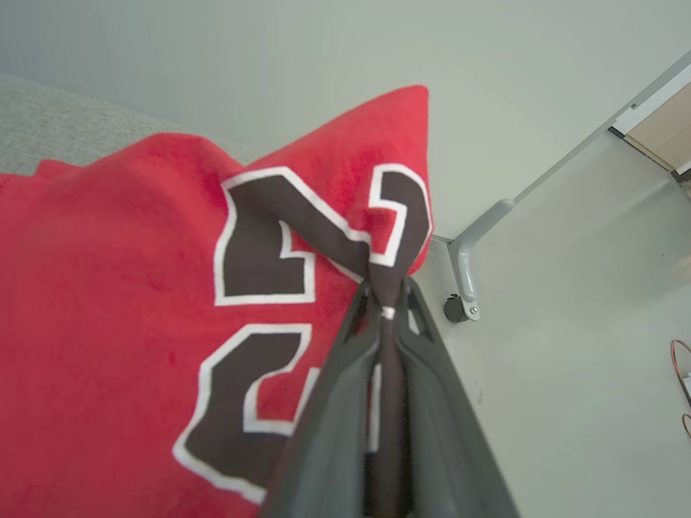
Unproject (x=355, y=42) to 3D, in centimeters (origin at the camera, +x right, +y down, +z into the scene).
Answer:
(1.4, -28.7, 48.3)

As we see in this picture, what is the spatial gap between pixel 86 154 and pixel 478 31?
1.597ft

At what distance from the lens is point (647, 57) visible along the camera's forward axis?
0.499 meters

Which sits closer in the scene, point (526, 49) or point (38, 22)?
point (38, 22)

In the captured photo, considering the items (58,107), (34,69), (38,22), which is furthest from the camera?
(34,69)

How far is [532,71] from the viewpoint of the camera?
1.742 ft

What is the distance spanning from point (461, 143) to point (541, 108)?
5.41 inches

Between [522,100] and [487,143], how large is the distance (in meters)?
0.089

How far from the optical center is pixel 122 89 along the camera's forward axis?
508mm

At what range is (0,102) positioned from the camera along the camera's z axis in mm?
215

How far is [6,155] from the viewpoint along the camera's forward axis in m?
0.198

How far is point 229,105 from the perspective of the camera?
544 millimetres

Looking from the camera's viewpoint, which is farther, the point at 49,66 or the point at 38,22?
the point at 49,66

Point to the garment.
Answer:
(82, 310)

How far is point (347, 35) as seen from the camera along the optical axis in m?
0.474

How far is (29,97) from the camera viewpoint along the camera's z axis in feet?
0.743

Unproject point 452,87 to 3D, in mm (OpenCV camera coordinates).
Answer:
(164, -263, 549)

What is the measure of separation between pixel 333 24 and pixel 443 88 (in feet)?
0.622
